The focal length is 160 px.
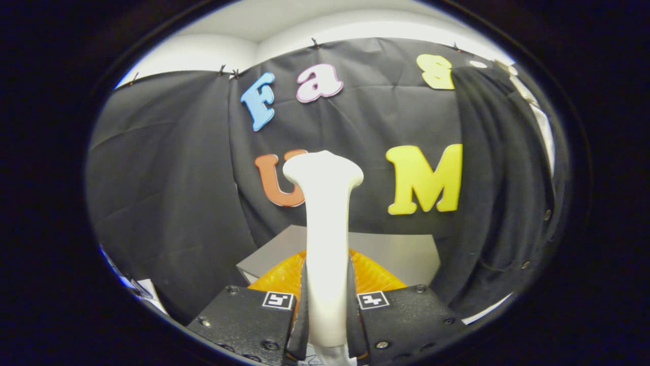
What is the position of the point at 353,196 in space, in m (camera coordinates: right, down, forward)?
(0.097, 0.055, 0.656)

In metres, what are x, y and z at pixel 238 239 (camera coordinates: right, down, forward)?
(-0.536, 0.369, 0.808)

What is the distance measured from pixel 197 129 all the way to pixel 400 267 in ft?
3.373

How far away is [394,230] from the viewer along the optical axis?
24.68 inches

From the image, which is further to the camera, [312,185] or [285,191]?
[285,191]

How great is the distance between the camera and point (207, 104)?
57.3cm

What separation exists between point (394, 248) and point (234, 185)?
33.32 inches

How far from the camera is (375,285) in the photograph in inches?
3.10

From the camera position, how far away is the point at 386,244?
45.2 cm

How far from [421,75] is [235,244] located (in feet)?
4.425

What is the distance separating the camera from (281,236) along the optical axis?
540 millimetres

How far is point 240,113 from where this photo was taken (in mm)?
721

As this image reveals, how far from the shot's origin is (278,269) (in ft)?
0.319

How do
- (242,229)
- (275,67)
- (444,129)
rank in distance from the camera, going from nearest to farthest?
(444,129), (275,67), (242,229)

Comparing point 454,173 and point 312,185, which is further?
point 454,173

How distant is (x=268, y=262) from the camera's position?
1.255ft

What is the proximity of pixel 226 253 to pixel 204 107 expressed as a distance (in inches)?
36.69

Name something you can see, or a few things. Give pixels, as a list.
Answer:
- black cloth wall [167,168]
